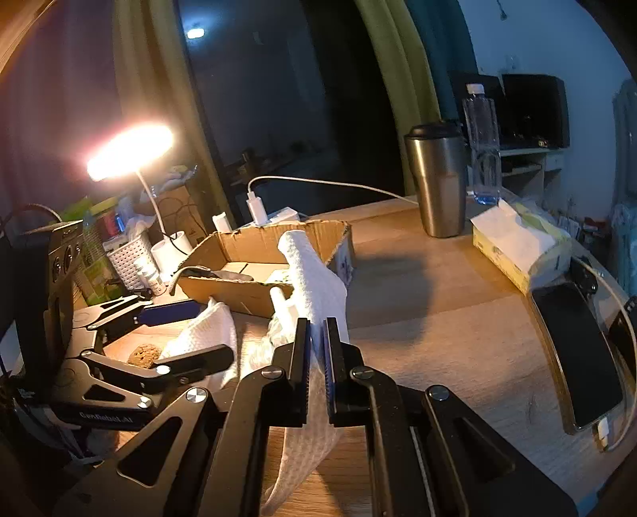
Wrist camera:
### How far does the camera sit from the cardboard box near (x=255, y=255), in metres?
about 0.409 metres

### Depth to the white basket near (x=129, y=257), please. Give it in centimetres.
about 42.8 centimetres

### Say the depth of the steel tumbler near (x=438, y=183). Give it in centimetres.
about 28.9 centimetres

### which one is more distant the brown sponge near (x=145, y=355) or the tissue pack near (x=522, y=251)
the brown sponge

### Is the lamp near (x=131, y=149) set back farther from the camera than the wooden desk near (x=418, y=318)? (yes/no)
yes

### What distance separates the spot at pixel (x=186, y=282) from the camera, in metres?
about 0.319 metres

